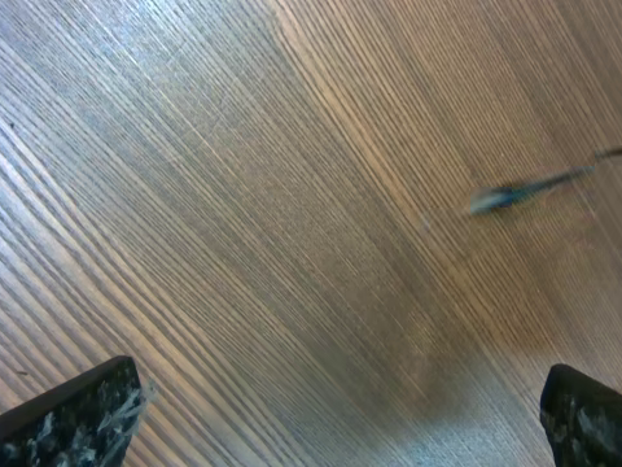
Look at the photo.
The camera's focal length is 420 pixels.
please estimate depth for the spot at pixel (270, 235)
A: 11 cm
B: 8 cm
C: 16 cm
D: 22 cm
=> D
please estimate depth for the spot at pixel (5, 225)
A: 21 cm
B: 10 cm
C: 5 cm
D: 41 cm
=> A
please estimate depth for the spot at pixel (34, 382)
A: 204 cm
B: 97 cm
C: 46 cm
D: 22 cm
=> D
